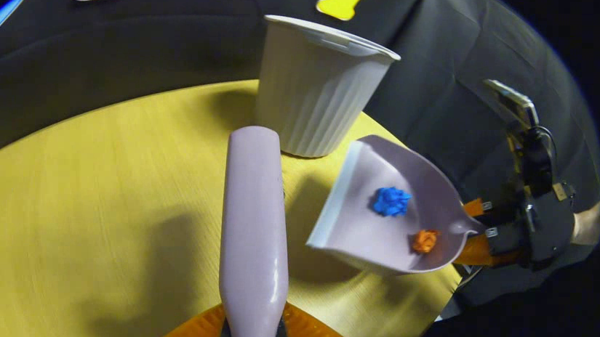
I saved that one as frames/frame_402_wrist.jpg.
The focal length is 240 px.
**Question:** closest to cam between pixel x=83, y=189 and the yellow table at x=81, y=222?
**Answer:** the yellow table at x=81, y=222

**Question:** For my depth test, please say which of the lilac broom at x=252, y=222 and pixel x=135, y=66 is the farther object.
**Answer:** pixel x=135, y=66

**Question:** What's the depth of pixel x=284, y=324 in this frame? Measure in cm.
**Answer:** around 9.5 centimeters

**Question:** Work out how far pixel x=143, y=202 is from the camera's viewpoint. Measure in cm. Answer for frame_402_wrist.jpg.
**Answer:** around 22.4 centimeters

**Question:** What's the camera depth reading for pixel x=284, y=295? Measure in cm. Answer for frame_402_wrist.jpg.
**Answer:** around 9.6 centimeters

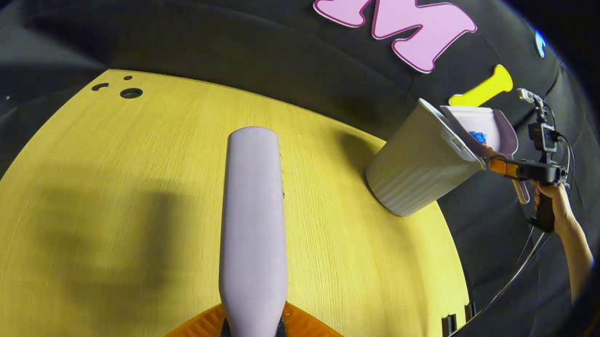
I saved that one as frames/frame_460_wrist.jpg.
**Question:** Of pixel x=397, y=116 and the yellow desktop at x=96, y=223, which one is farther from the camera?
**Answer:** pixel x=397, y=116

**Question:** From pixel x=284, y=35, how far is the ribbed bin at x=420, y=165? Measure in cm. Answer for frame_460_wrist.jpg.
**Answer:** around 43.1 centimeters

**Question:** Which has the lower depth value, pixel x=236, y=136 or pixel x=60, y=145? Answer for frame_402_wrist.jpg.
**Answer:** pixel x=236, y=136

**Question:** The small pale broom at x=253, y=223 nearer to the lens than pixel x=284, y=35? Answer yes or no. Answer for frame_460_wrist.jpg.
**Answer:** yes

